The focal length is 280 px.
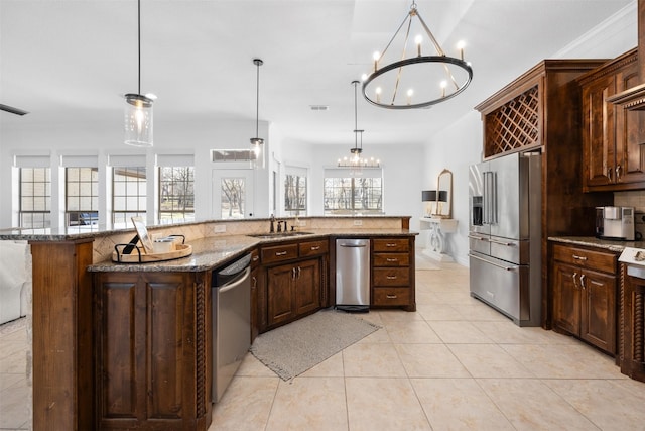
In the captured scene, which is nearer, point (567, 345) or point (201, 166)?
point (567, 345)

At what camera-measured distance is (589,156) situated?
2.73m

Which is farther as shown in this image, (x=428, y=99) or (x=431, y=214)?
(x=431, y=214)

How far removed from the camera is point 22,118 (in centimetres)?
568

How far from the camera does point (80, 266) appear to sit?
1.47m

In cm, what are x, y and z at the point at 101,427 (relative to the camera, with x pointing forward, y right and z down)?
(154, -121, 115)

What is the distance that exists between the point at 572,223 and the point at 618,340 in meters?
1.14

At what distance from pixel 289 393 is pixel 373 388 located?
57 cm

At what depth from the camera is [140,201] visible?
20.2ft

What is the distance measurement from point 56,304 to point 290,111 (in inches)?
187

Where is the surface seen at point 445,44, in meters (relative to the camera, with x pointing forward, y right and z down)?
(3.21, 1.40, -1.93)

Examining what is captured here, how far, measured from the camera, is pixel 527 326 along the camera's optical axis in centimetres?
292

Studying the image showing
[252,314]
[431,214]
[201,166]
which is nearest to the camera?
[252,314]

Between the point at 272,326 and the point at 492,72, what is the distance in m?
4.28

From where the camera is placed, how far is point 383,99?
16.6 feet

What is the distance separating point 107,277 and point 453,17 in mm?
3618

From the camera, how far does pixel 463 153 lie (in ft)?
19.6

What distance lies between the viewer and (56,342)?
57.1 inches

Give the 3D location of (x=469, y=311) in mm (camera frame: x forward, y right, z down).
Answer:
(3342, 1732, 1131)

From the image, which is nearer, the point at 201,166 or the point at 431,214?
the point at 201,166

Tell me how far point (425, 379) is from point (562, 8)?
11.3 ft

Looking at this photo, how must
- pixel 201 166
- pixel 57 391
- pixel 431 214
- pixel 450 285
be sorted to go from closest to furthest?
pixel 57 391 < pixel 450 285 < pixel 201 166 < pixel 431 214

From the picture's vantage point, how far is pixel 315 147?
8.34 metres
